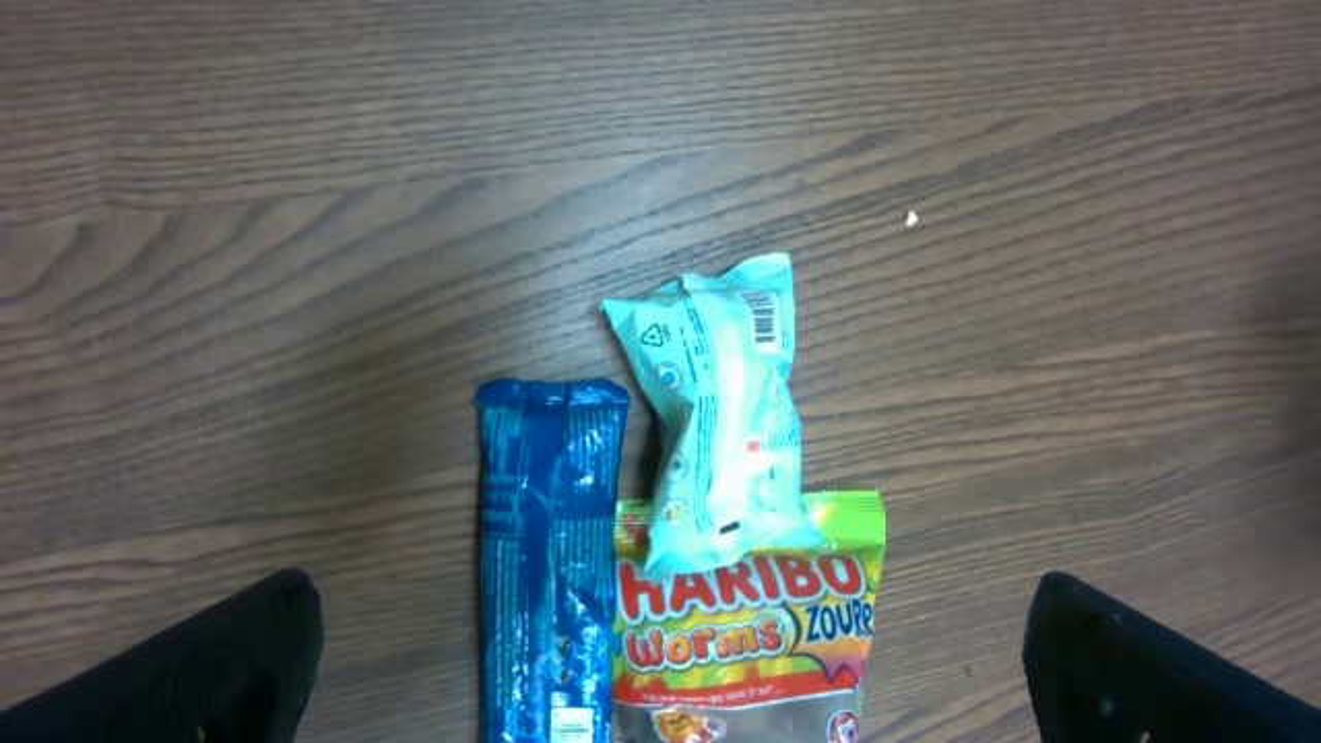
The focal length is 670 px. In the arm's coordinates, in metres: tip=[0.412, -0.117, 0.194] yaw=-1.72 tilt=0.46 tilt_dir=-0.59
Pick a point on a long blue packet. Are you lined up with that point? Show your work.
Long blue packet: at (552, 422)
Where the gripper would land: (570, 436)
Error right in the image: about -0.007 m
Error up in the image: about 0.005 m
Image right, in the arm's axes = (cos(yaw), sin(yaw)) = (cos(-1.72), sin(-1.72)) = (-0.149, -0.989)
Image up, in the arm's axes = (-sin(yaw), cos(yaw)) = (0.989, -0.149)
Move = error right * image right + error up * image up = -0.007 * (-0.149, -0.989) + 0.005 * (0.989, -0.149) = (0.006, 0.006) m
New position = tip + move = (0.412, -0.117) + (0.006, 0.006) = (0.418, -0.111) m
Length of the move = sqrt(0.006^2 + 0.006^2) = 0.008 m
Lined up (within 0.02 m)? 0.008 < 0.02, so yes
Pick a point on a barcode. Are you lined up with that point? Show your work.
Barcode: at (764, 300)
Where the gripper would land: (570, 436)
Error right in the image: about 0.079 m
Error up in the image: about 0.055 m
Image right, in the arm's axes = (cos(yaw), sin(yaw)) = (cos(-1.72), sin(-1.72)) = (-0.149, -0.989)
Image up, in the arm's axes = (-sin(yaw), cos(yaw)) = (0.989, -0.149)
Move = error right * image right + error up * image up = 0.079 * (-0.149, -0.989) + 0.055 * (0.989, -0.149) = (0.043, -0.086) m
New position = tip + move = (0.412, -0.117) + (0.043, -0.086) = (0.455, -0.203) m
Length of the move = sqrt(0.043^2 + (-0.086)^2) = 0.096 m
Lined up (within 0.02 m)? 0.096 >= 0.02, so no
